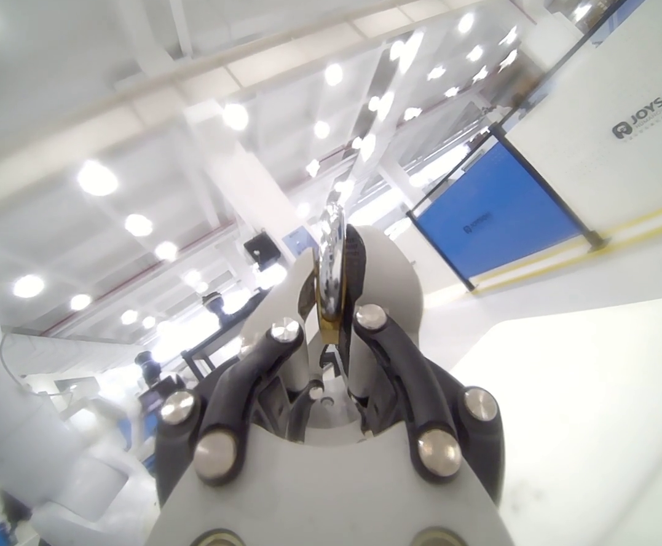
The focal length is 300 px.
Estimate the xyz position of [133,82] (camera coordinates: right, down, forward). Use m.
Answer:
(-1.928, -1.850, 2.687)

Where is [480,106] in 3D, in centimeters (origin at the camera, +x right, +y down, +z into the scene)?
(305.4, -339.1, 566.1)

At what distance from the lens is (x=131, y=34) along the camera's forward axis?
227.7cm

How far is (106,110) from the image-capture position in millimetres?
2512

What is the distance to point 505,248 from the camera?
9.048 feet

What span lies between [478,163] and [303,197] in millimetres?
4021

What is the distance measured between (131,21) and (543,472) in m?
3.52

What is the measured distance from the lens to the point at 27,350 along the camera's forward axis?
14.701 feet

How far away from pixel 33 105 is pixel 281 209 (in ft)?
7.95

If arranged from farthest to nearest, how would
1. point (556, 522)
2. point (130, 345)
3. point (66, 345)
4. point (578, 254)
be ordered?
point (130, 345) → point (66, 345) → point (578, 254) → point (556, 522)

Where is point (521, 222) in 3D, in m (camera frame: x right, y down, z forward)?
(1.630, -0.427, 2.444)

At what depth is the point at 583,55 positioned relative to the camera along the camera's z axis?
144.3 cm

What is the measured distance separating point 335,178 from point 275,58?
3.27m

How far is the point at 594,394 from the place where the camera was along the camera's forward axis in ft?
1.09

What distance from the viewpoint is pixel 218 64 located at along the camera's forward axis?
2.77 metres

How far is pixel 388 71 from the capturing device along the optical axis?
14.651ft

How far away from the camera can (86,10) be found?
78.69 inches

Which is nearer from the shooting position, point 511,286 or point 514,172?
point 514,172

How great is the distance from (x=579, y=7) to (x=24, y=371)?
11028 mm

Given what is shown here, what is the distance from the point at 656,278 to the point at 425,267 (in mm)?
2694

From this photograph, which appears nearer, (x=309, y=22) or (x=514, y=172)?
(x=514, y=172)

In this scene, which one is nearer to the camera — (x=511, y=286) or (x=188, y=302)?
(x=511, y=286)

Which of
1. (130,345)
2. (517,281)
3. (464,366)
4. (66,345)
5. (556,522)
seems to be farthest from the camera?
(130,345)
